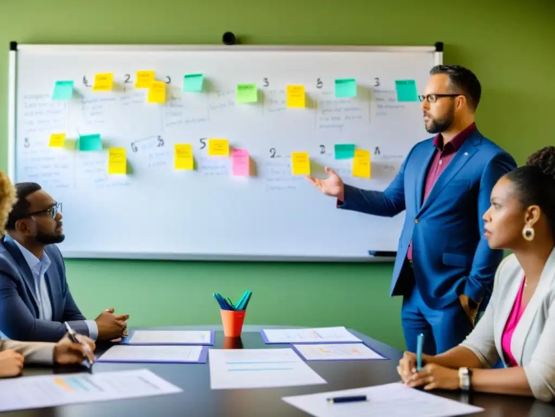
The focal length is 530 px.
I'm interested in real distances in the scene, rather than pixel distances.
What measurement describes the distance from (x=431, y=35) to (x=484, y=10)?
32 cm

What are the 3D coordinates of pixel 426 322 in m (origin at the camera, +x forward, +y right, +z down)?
(2.04, 0.57, 0.44)

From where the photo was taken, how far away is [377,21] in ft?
9.32

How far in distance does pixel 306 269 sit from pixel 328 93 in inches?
36.9

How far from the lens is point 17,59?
2.86 meters

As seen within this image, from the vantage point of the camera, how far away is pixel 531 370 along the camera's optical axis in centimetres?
106

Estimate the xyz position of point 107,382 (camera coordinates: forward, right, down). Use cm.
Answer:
(110, -35, 36)

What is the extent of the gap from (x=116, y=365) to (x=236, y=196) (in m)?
1.61

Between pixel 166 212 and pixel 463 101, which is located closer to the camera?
pixel 463 101

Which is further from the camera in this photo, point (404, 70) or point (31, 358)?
point (404, 70)

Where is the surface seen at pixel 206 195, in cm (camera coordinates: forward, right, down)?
(280, -38, -7)

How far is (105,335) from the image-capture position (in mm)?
1554

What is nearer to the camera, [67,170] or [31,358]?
[31,358]

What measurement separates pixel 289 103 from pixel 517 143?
124 cm

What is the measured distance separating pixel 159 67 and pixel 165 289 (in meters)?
1.18

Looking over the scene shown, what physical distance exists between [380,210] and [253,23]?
126cm

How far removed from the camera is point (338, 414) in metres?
0.91

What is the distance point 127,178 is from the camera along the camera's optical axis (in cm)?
281

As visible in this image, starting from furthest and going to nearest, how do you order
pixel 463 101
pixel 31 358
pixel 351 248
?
pixel 351 248
pixel 463 101
pixel 31 358

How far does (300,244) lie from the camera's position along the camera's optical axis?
279cm

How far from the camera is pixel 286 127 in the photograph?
2.80 meters

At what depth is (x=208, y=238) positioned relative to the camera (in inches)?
110

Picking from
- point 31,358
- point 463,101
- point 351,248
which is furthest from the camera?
point 351,248
